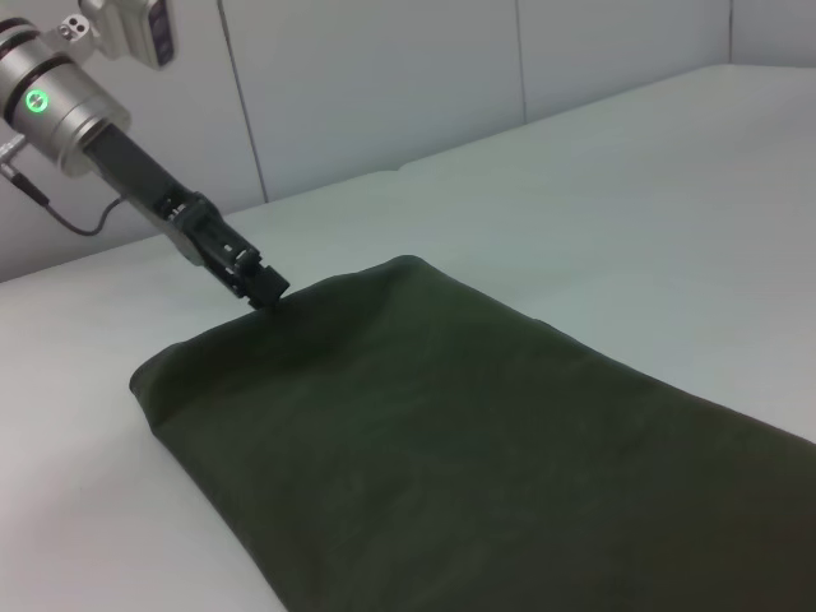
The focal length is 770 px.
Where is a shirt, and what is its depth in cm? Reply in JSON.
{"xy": [485, 446], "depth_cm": 39.7}
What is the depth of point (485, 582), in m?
0.315
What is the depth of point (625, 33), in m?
1.091
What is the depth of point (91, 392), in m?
0.532
